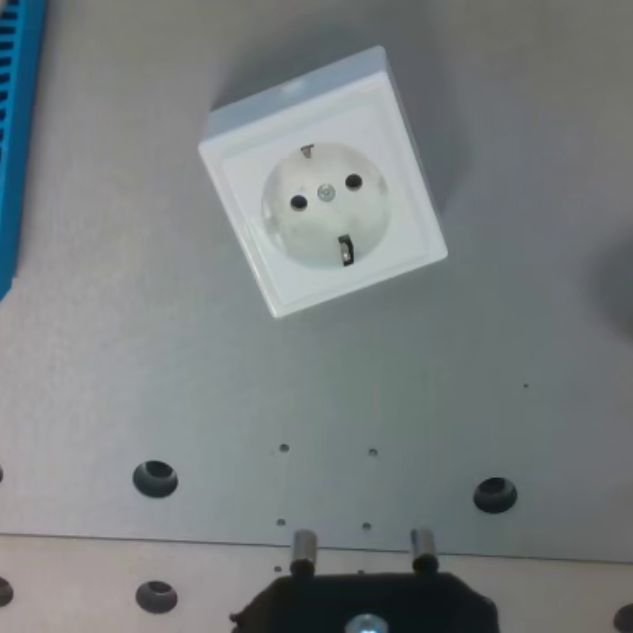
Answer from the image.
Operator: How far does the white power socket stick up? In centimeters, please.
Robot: 5.0 cm
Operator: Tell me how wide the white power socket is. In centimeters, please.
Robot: 6.1 cm
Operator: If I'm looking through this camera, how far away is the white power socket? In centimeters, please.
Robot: 31.9 cm
